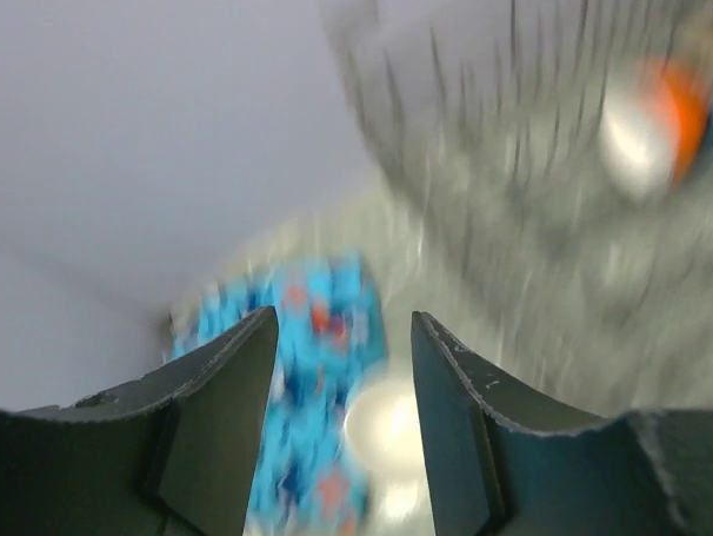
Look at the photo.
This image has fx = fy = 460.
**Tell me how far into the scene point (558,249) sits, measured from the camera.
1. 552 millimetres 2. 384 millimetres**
1

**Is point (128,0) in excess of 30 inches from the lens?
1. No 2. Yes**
1

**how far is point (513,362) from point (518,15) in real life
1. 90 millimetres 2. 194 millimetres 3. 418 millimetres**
3

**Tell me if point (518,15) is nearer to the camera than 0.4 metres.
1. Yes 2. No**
2

